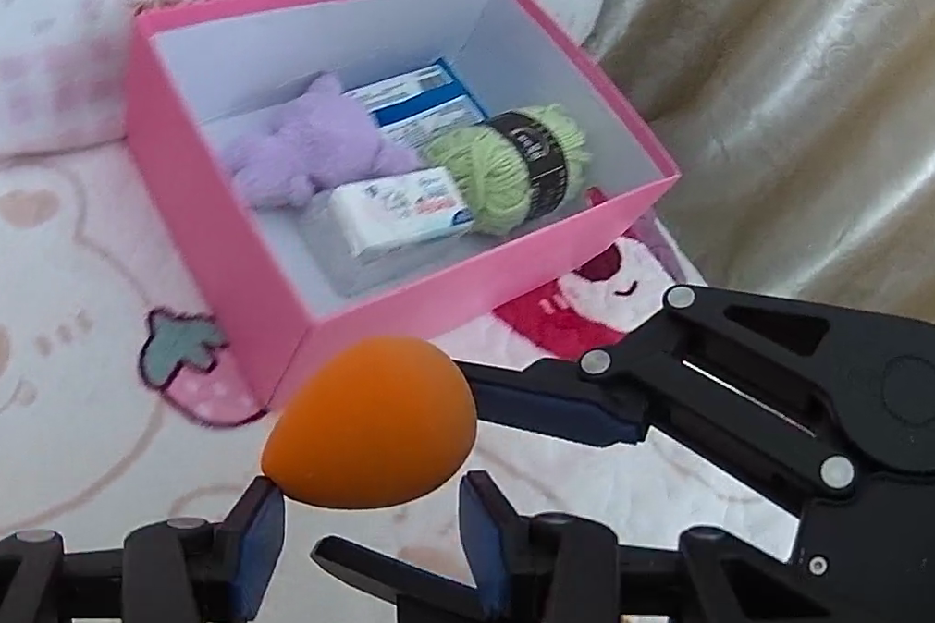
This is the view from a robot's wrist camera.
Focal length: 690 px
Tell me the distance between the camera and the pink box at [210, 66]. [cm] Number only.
39.7
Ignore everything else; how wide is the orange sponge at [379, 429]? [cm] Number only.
4.5
